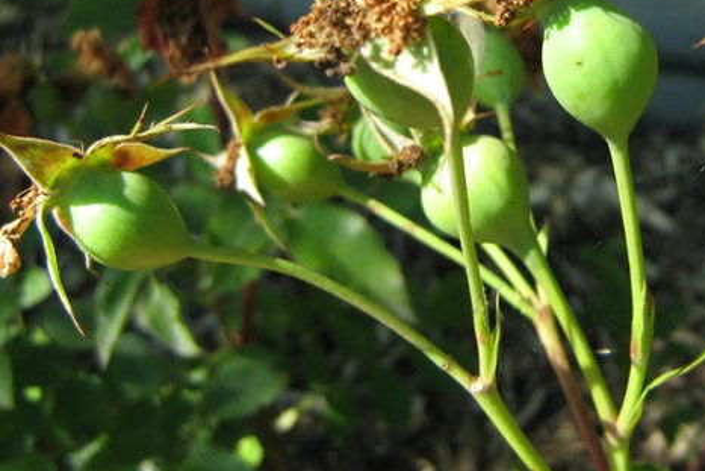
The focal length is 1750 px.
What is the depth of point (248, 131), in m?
0.20
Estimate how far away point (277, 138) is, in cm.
19.8
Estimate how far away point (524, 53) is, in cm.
21.8
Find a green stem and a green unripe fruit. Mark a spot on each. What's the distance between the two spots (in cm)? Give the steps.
Green stem: at (636, 288), depth ~ 17.1 cm
Green unripe fruit: at (598, 61), depth ~ 16.5 cm
Offset in the image plane ~ 2.2 cm
Depth offset = 17.1 - 16.5 = 0.6 cm
Distance = sqrt(offset in the image plane**2 + depth offset**2) = sqrt(2.2**2 + 0.6**2) = 2.3 cm
